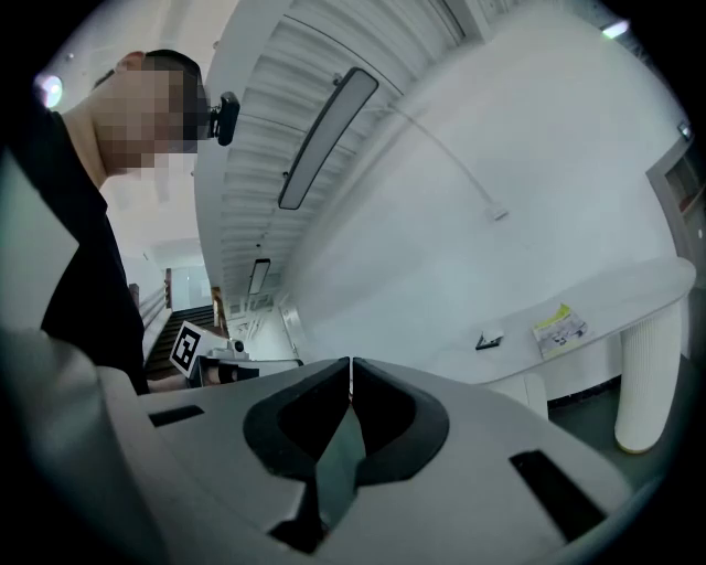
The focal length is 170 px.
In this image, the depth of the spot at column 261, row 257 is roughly 2.623 meters.
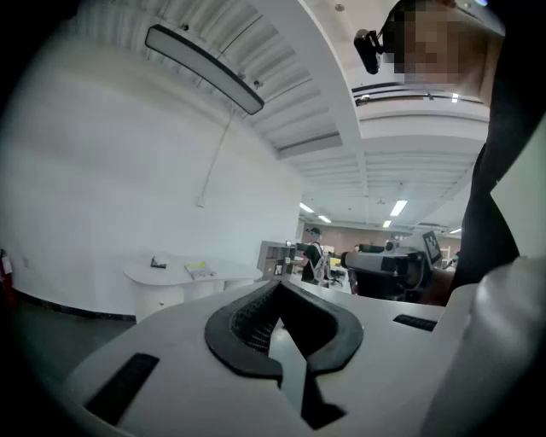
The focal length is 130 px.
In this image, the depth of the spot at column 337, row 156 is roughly 1.866 meters.
